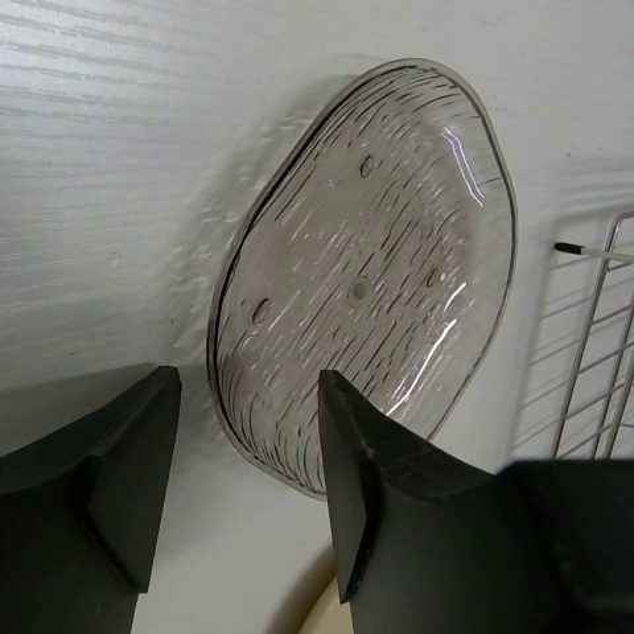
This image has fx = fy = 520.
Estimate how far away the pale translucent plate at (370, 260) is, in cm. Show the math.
True size ≈ 16.8 cm
Opposite edges: (258, 465), (477, 99)
Size in the image = √((477 - 258)² + (465 - 99)²) = 427 px
Depth = focal length × true size / size in the image = 520 × 16.8 / 427 = 20.5 cm
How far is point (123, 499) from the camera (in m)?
0.096
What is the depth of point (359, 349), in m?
0.207
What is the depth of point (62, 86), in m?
0.116
